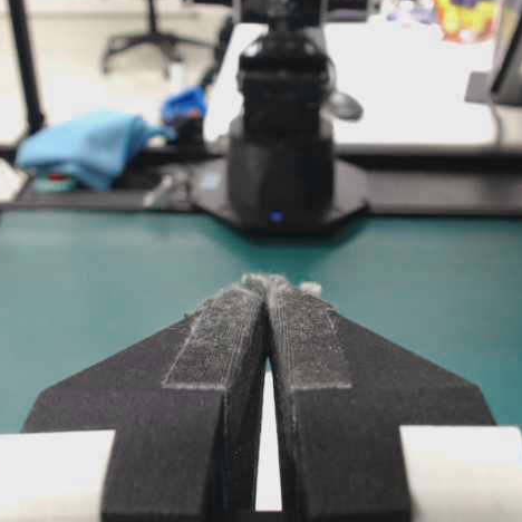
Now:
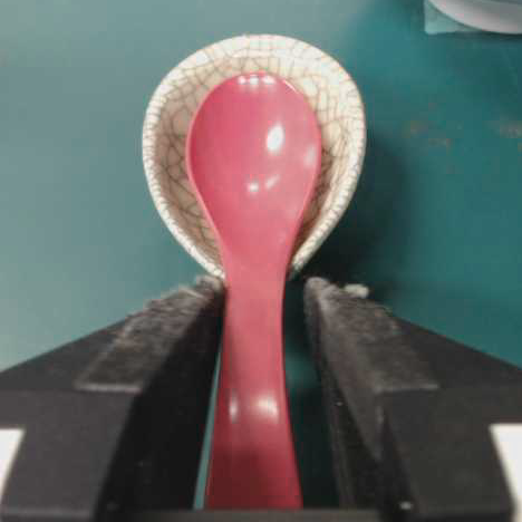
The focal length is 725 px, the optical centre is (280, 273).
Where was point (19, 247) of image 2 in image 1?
out of view
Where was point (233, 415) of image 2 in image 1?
out of view
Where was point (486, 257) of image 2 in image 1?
out of view
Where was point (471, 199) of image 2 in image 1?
out of view
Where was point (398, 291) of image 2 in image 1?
out of view
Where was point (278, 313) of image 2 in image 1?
out of view
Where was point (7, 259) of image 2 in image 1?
out of view
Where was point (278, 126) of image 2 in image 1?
out of view
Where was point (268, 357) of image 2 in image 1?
out of view
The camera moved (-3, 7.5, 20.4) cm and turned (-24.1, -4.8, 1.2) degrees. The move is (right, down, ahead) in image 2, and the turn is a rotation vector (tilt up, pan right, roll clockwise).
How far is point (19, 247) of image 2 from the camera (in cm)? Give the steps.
Same point in image 1: out of view, so can't triangulate
Depth by eye ≈ 21.9 cm
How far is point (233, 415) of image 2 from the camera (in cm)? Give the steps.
Same point in image 1: out of view, so can't triangulate
Depth by eye ≈ 16.3 cm
